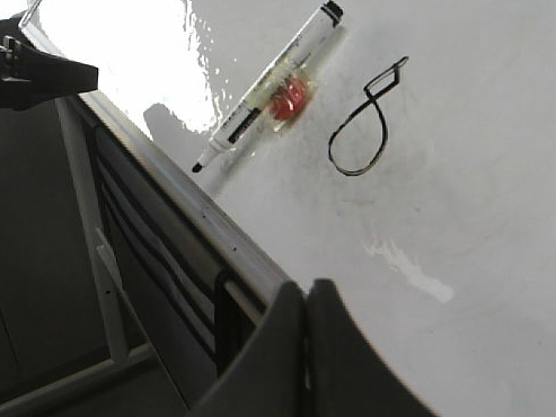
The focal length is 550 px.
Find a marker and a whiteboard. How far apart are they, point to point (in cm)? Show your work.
Marker: at (316, 30), depth: about 34.6 cm
Whiteboard: at (492, 256), depth: about 23.5 cm
Gap across the image: about 14.3 cm
Depth gap = 34.6 - 23.5 = 11.1 cm
Distance = sqrt(gap across the image^2 + depth gap^2) = sqrt(14.3^2 + 11.1^2) = 18.1 cm
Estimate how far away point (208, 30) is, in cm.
47.6
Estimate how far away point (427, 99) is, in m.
0.289
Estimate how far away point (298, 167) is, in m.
0.333
